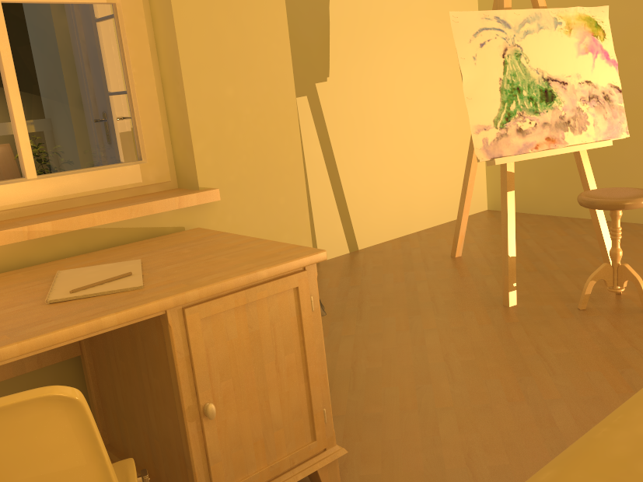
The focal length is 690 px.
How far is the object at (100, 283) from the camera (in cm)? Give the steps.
Edges: (50, 288), (142, 274)
Real size ≈ 23.8 cm
Size in the image = √((142 - 50)² + (288 - 274)²) = 93 px
Depth = focal length × real size / size in the image = 690 × 23.8 / 93 = 176.6 cm
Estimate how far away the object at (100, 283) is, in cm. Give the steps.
Edges: (69, 292), (132, 273)
Real size ≈ 16.2 cm
Size in the image = √((132 - 69)² + (292 - 273)²) = 66 px
Depth = focal length × real size / size in the image = 690 × 16.2 / 66 = 169.4 cm
